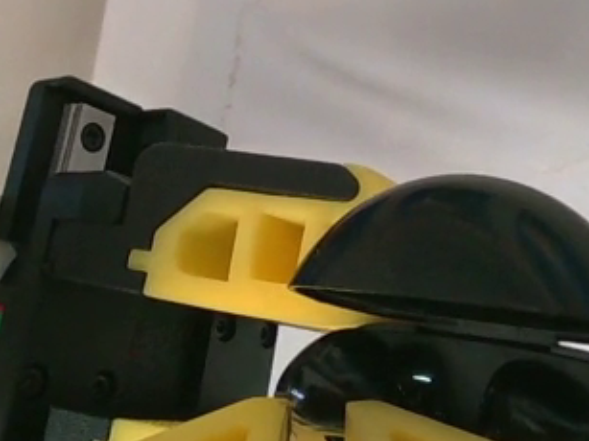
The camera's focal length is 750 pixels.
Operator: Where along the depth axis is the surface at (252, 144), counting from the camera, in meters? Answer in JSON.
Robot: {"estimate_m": 0.435}
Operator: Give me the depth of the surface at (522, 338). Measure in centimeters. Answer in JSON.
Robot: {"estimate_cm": 9.3}
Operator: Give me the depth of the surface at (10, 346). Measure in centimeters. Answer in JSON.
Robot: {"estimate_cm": 13.2}
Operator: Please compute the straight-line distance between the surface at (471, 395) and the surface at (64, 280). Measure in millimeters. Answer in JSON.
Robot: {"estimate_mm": 76}
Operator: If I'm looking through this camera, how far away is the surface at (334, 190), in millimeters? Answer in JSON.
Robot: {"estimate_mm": 117}
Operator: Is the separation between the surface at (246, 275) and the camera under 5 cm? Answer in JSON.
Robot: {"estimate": false}
